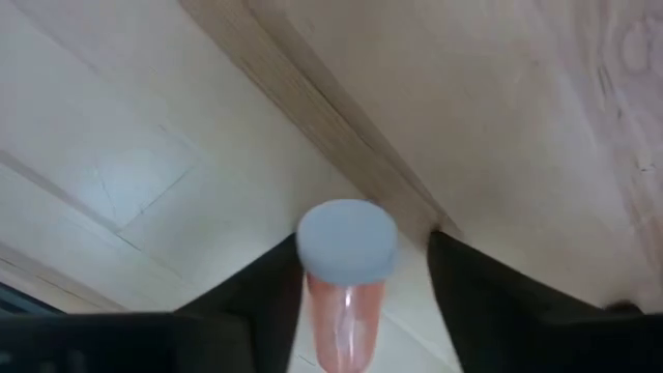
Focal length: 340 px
[request] depth of the spot at (569, 69)
No need to be exact. Spell it out.
[reply] Seventy-nine millimetres
[request] In three-dimensional space, how far apart are the spot at (407, 350) and the small bottle seen at (347, 275)? No need to be exact. Spell it out.
[reply] Eighty millimetres
[request] In terms of distance to the camera, which is greater: the spot at (407, 350) or the spot at (361, 345)?
[reply] The spot at (407, 350)
[request] How far is the small bottle seen at (347, 275) from me, looking through this camera? No need to be exact. Spell it out.
[reply] Eighty-eight millimetres
[request] distance camera the spot at (404, 138)
No need to be exact. Spell it out.
[reply] Eighty-nine millimetres
[request] Estimate depth: the spot at (613, 87). No need to be exact. Spell it out.
[reply] Eighty-one millimetres
